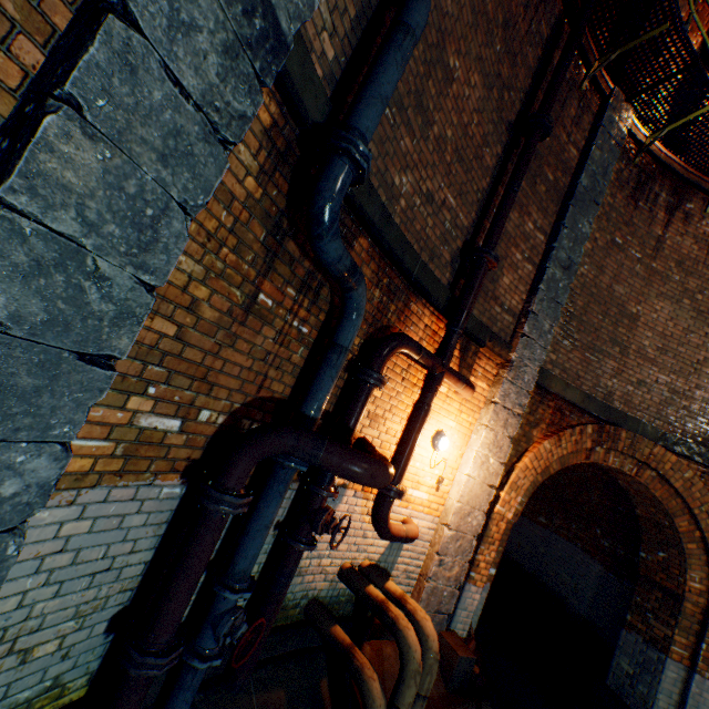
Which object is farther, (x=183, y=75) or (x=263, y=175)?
(x=263, y=175)

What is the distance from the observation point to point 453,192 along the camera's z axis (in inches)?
170

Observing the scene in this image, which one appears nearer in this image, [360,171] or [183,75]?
[183,75]

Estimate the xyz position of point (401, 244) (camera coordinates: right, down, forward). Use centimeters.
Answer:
(49, -114, 365)

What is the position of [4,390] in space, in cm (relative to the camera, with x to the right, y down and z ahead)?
(-126, 13, 128)

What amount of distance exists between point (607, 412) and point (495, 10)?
607cm

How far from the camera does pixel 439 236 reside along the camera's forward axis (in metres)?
4.30

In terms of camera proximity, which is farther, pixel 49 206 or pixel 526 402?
pixel 526 402

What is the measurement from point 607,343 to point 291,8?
6839mm

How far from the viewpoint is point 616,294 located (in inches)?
254

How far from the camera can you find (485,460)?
17.2 feet

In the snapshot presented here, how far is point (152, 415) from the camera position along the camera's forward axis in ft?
6.95

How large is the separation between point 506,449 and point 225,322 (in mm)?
4721

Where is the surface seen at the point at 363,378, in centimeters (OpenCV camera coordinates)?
(9, 23, 339)

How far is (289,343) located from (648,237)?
742 centimetres

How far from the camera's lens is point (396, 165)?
11.3ft

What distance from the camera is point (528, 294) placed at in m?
5.62

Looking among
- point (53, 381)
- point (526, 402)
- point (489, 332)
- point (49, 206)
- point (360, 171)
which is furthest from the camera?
point (526, 402)

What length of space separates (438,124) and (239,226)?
110 inches

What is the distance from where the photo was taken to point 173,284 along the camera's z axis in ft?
6.43

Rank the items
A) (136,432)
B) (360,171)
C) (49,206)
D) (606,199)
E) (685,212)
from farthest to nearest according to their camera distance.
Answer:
1. (685,212)
2. (606,199)
3. (360,171)
4. (136,432)
5. (49,206)

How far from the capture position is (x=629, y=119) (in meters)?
6.23

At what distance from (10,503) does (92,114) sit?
152 centimetres
